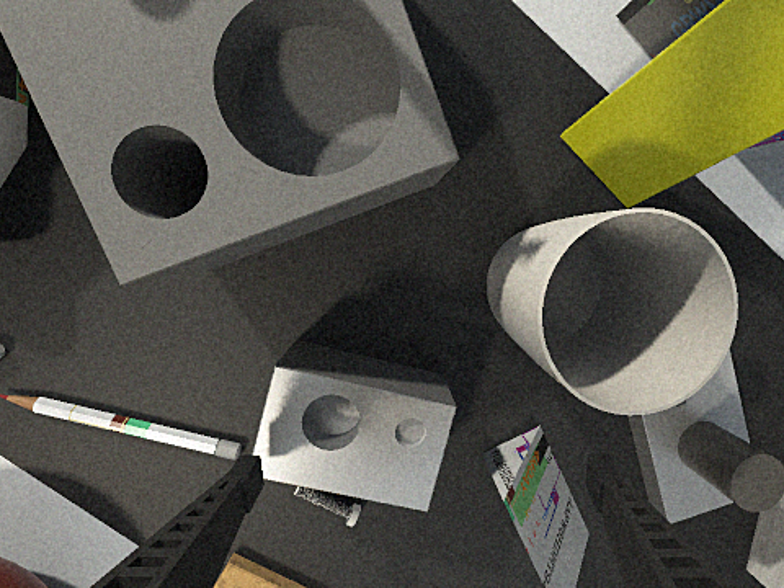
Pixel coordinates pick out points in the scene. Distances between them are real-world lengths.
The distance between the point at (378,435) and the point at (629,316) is 110 millimetres.
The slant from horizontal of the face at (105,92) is 0°.
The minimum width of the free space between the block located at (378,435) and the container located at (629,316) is 32 millimetres.
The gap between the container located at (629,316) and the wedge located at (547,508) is 39 millimetres.
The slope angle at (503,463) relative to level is 90°.
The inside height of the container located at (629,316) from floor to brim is 90 millimetres.
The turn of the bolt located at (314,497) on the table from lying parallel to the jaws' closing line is 29°.
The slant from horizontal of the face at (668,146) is 65°.
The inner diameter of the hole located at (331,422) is 21 millimetres.
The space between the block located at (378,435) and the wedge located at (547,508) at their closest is 28 millimetres.
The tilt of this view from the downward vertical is 6°.
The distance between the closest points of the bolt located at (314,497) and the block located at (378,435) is 21 millimetres.
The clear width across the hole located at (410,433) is 11 millimetres.
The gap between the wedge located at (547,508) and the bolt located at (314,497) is 60 millimetres.
